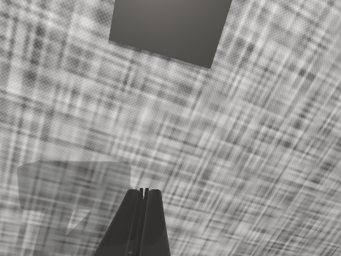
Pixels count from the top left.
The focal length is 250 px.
Question: If you measured straight from the spot at pixel (335,253) to the tile near (175,6) with a ruler, what would you get in centimetres? No need to be exact.
Answer: around 34 cm

Question: If you measured straight from the spot at pixel (19,196) to the spot at pixel (278,81) with a ruler, what would you get in centimetres? No need to be exact.
Answer: around 24 cm

Question: If you measured straight from the spot at pixel (321,151) to the spot at pixel (71,231) with a ruler, what would you get in centimetres? No need to be exact.
Answer: around 26 cm

Question: If you measured straight from the spot at pixel (174,242) to the spot at pixel (300,57) with a ruler, what would you get in centimetres? No need to be exact.
Answer: around 21 cm

Question: At what distance from the camera does the tile near (175,6) appear in centimetres? No need to be exact.
Answer: around 18 cm

